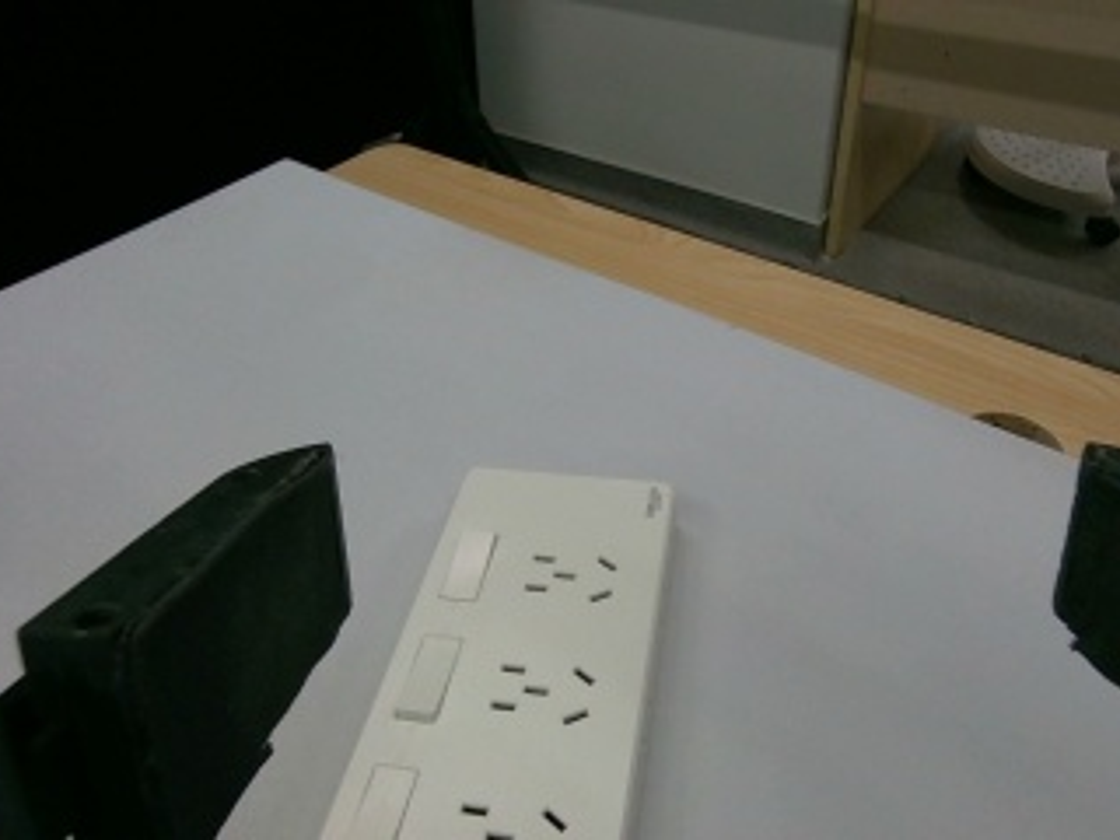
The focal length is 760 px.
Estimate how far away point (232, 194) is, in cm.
56.0
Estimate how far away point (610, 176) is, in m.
1.771
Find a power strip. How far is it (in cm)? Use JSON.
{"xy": [502, 740], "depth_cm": 22.9}
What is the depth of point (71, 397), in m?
0.396
